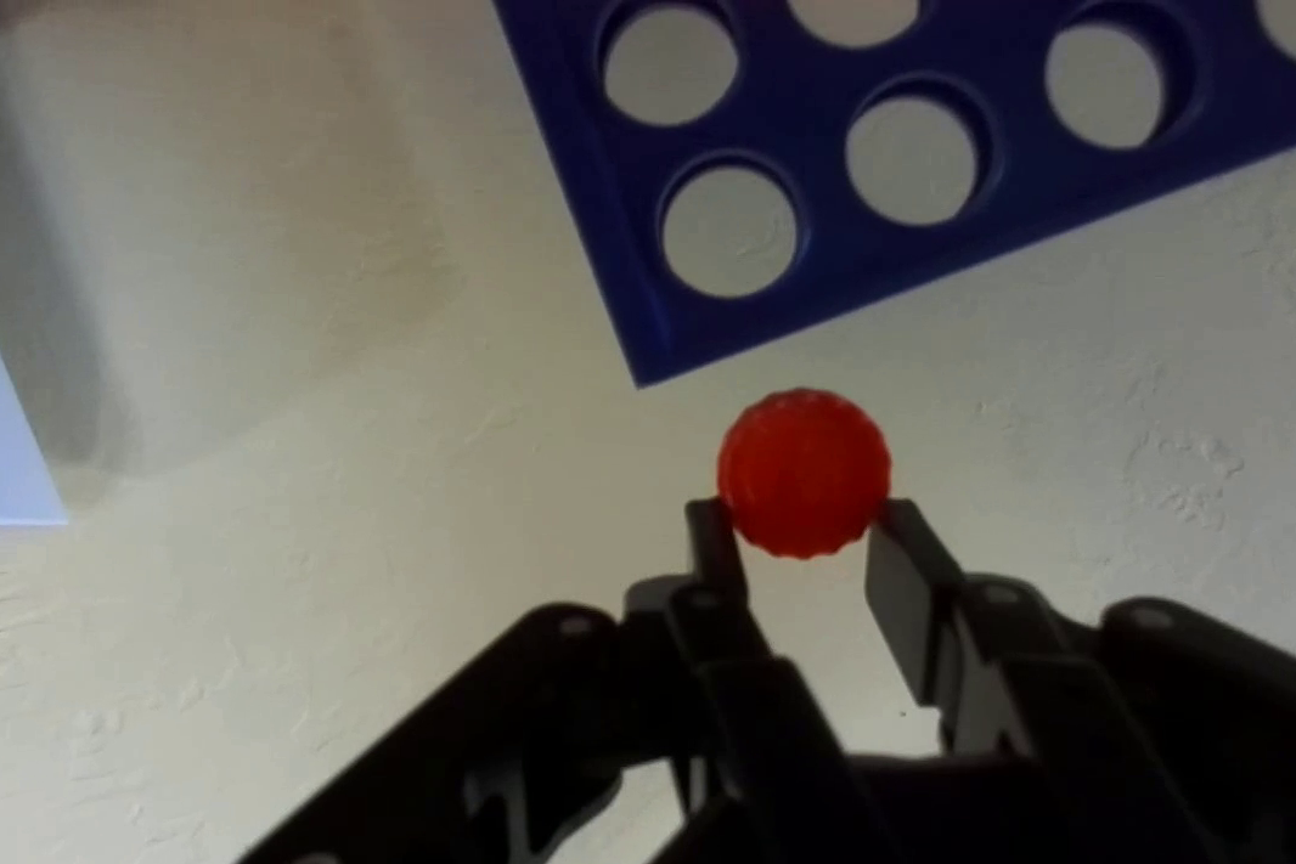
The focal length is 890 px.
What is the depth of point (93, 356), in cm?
35.8
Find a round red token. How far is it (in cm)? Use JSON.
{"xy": [804, 466], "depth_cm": 16.6}
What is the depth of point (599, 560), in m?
0.353
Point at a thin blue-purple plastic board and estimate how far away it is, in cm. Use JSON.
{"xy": [1252, 101], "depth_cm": 15.4}
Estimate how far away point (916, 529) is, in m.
0.151
